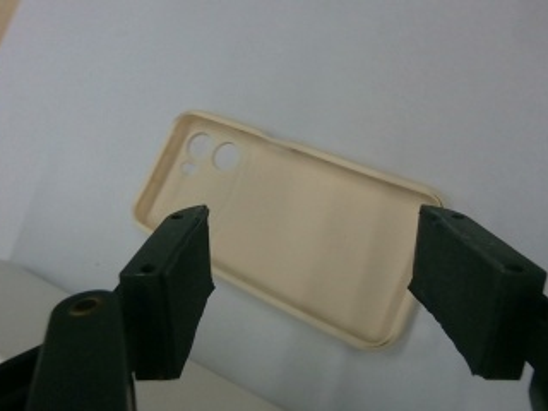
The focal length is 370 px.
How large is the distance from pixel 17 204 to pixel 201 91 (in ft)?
0.551

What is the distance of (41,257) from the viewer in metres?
0.261

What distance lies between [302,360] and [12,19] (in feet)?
1.314

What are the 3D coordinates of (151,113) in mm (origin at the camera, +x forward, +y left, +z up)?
(259, 85, 64)

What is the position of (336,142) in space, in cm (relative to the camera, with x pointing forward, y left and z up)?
(20.5, -3.5, 3.5)

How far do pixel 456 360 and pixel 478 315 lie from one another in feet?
0.358

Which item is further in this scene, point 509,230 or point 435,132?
point 435,132

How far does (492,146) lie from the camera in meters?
0.176

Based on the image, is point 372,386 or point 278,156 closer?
point 372,386

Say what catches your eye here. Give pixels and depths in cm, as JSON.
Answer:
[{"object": "phone case", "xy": [297, 232], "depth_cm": 19.9}]

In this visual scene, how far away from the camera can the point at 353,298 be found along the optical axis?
0.180m

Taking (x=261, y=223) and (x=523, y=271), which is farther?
(x=261, y=223)

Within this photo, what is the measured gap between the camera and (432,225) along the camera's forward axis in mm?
82

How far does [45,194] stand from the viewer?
10.91 inches

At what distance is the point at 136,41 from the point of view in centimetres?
28.4

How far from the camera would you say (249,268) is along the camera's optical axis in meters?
0.203

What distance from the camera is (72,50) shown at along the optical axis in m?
0.310

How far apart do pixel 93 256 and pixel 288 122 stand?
15.3cm
